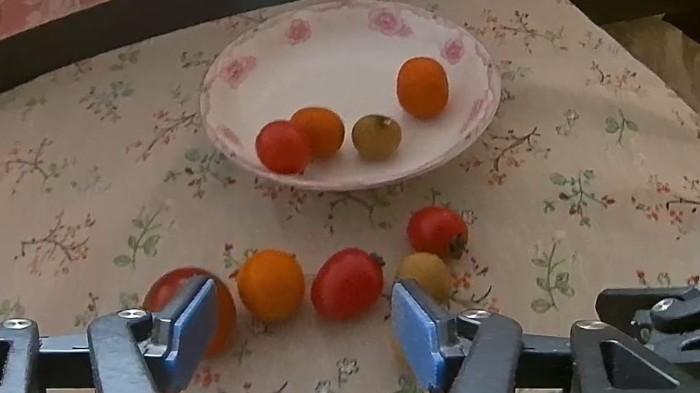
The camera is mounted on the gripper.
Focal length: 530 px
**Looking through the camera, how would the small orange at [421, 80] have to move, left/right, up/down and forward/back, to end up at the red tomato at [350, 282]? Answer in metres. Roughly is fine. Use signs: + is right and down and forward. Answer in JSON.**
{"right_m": -0.05, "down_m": 0.10, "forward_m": -0.07}

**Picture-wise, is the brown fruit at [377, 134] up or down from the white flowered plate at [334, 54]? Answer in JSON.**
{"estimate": "down"}

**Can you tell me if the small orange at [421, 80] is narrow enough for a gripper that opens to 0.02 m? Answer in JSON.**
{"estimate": false}

